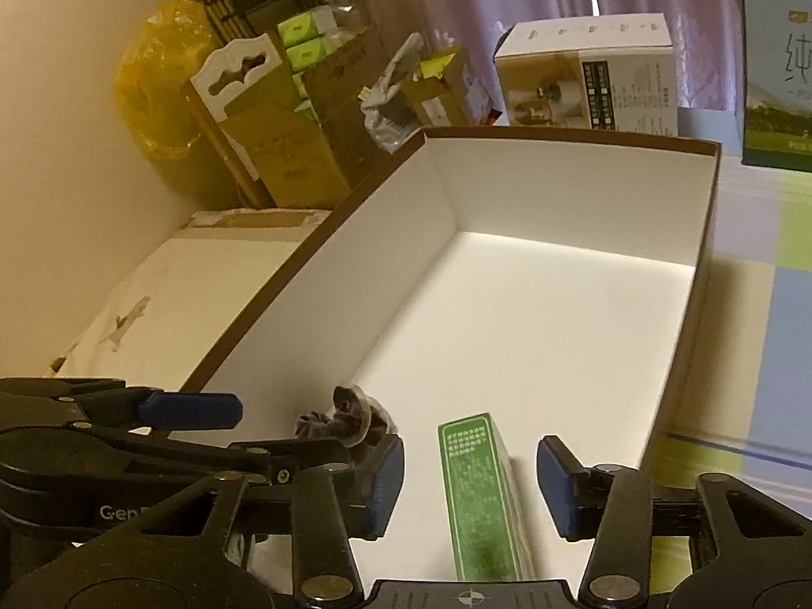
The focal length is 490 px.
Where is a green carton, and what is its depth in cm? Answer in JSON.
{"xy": [491, 551], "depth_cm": 21.0}
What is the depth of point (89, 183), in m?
1.075
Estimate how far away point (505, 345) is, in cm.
36.7
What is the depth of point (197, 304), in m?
1.062
